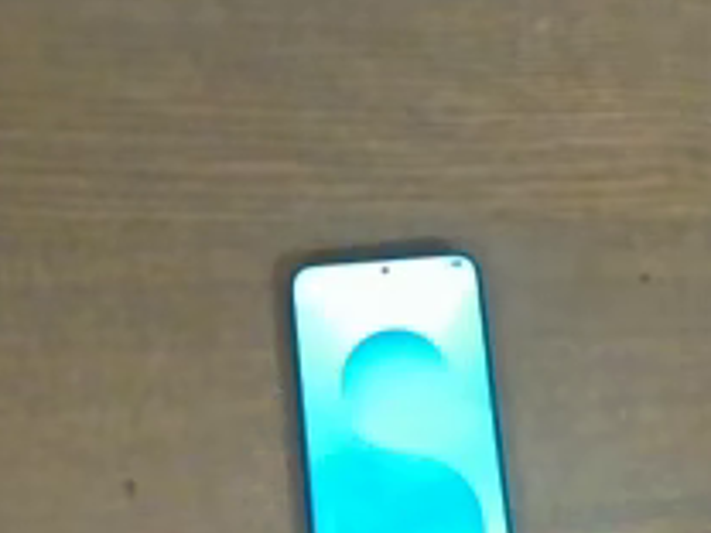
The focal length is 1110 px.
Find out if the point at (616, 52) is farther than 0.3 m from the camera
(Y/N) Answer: Y
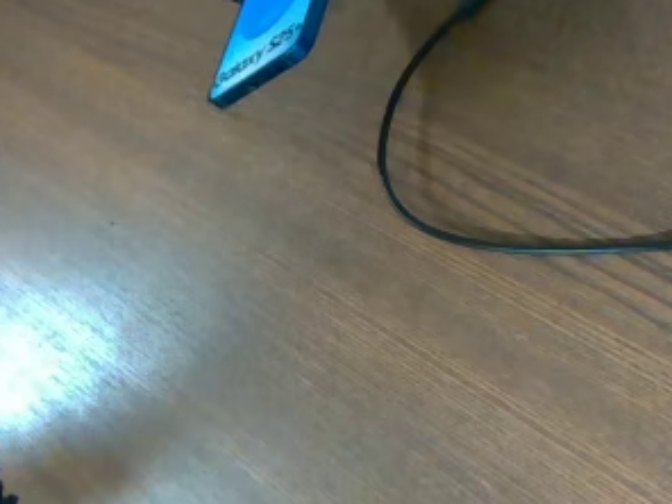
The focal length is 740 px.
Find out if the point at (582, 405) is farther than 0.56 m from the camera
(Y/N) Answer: N
